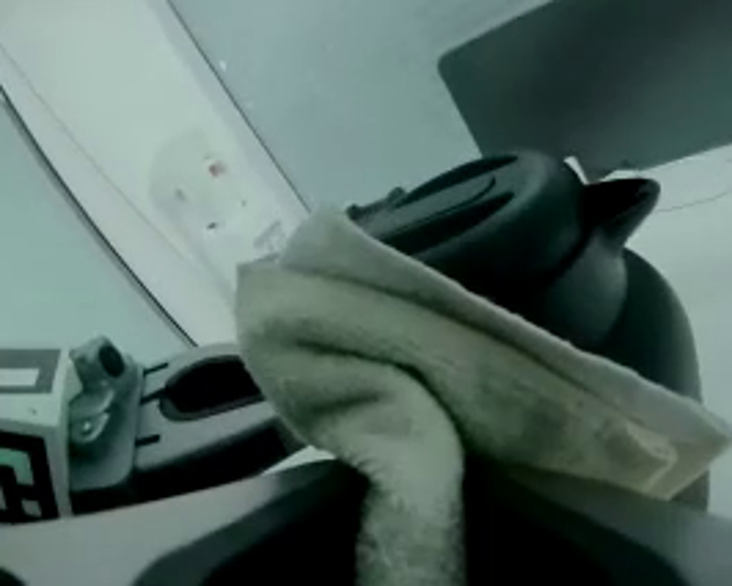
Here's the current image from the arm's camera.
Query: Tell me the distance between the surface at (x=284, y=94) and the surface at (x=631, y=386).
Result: approx. 720 mm
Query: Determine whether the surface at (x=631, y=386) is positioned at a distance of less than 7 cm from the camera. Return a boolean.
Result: false
